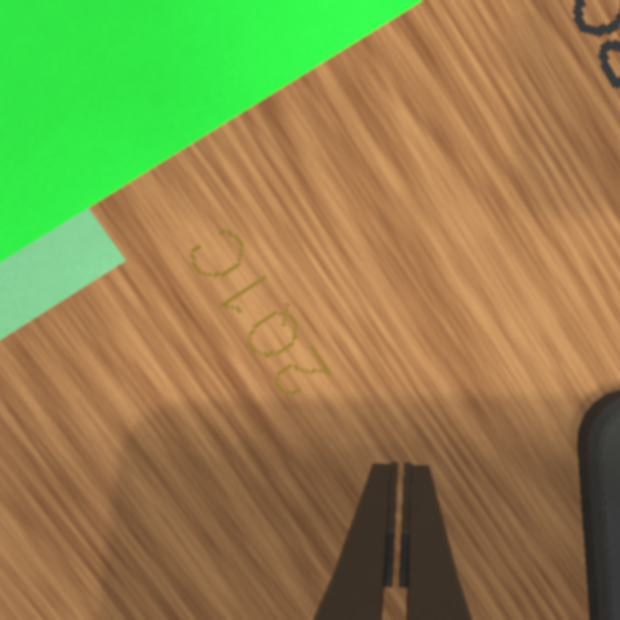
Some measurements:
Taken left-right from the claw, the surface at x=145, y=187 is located 1.7 in left.
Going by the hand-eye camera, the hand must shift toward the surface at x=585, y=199 up.
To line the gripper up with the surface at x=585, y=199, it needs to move 1.4 in right.
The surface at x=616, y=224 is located 2.5 in from the end effector's fingertips.
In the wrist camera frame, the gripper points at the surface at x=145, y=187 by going up.
